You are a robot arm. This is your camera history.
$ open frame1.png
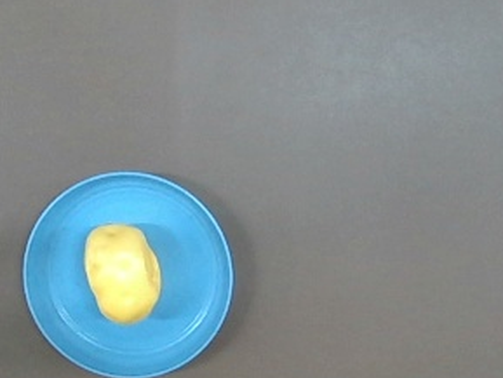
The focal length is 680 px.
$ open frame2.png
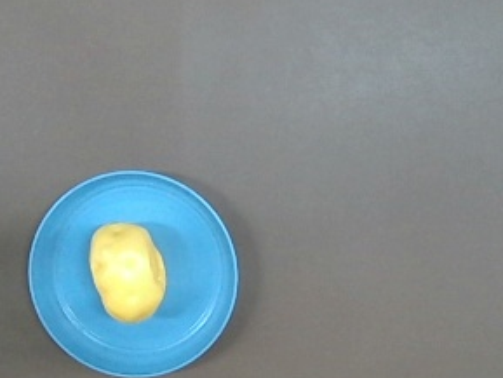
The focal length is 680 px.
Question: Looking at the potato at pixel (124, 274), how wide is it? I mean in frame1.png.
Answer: ~6.6 cm

